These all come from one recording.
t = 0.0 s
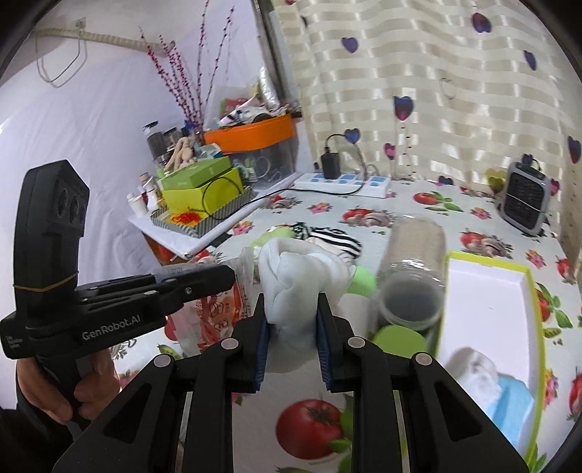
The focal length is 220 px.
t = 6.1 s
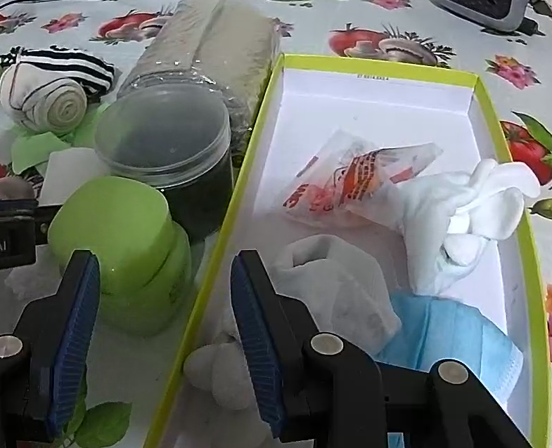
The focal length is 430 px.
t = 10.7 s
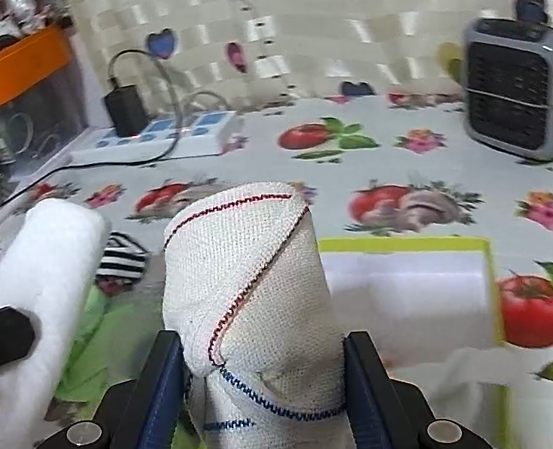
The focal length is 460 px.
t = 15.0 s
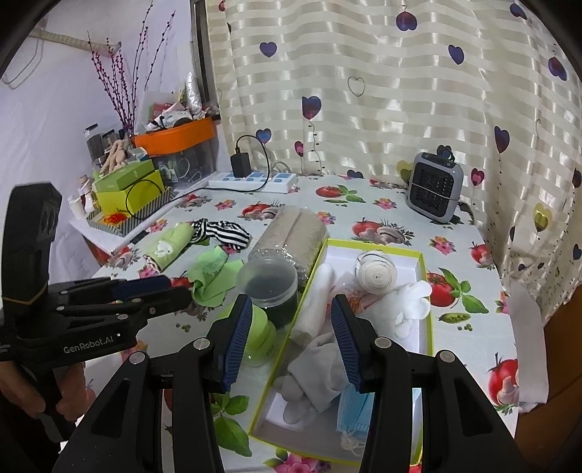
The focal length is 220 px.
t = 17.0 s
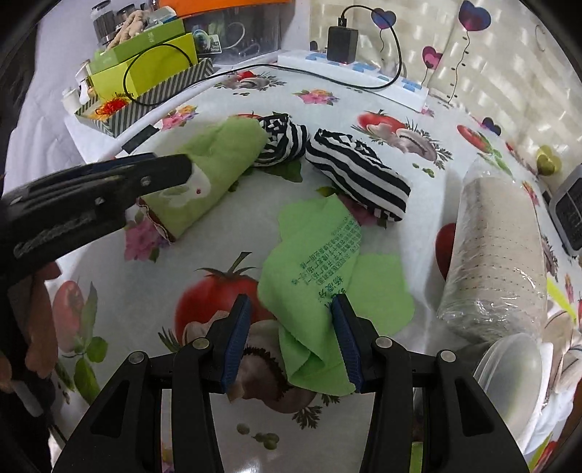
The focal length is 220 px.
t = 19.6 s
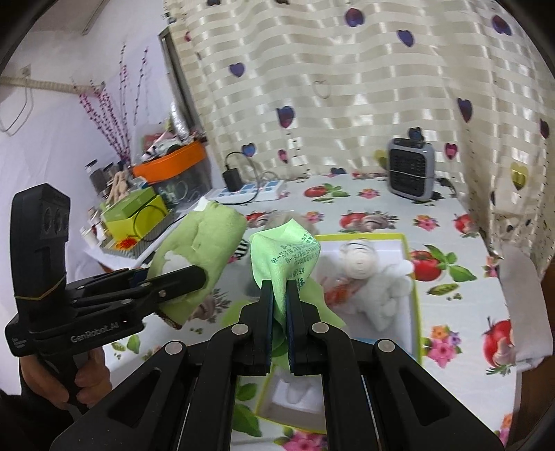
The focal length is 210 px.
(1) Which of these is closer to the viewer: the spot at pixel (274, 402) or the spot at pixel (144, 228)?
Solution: the spot at pixel (274, 402)
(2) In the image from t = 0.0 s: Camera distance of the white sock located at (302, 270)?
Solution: 105 millimeters
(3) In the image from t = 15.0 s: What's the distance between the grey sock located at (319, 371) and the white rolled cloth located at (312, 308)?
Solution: 70 millimeters
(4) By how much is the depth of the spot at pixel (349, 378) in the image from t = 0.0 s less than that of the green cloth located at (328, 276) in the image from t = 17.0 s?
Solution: 67 millimeters
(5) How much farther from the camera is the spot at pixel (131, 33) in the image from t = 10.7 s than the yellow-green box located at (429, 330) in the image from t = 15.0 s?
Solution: 436 millimeters
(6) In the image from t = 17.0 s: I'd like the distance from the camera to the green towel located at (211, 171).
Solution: 144 millimeters
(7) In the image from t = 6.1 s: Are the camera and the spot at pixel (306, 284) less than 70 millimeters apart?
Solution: no
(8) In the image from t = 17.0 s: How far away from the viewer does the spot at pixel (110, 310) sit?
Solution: 123 millimeters
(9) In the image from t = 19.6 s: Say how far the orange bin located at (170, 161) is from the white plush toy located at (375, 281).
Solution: 667 millimeters
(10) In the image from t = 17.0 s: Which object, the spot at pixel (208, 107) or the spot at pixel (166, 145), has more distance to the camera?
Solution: the spot at pixel (208, 107)
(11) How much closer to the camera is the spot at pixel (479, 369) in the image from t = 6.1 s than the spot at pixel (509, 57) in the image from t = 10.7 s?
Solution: 225 millimeters
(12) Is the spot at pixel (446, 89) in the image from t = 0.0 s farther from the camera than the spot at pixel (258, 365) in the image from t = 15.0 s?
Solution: yes
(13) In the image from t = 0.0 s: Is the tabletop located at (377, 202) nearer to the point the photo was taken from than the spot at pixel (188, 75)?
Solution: yes
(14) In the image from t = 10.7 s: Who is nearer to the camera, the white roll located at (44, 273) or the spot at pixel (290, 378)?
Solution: the spot at pixel (290, 378)
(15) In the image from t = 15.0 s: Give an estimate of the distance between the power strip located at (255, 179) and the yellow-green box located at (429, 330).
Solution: 530 millimeters
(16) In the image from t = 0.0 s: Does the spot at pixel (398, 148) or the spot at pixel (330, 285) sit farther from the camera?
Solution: the spot at pixel (398, 148)
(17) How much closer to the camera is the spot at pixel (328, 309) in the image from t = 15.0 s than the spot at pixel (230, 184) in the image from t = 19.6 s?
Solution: 379 millimeters
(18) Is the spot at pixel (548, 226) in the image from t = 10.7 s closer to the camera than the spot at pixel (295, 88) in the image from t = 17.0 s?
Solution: no
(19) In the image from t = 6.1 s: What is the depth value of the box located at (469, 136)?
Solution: 283 millimeters
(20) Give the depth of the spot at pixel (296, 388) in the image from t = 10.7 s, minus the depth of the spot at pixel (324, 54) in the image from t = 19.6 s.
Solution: -295 millimeters
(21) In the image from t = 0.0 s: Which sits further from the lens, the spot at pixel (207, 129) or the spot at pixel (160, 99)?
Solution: the spot at pixel (160, 99)
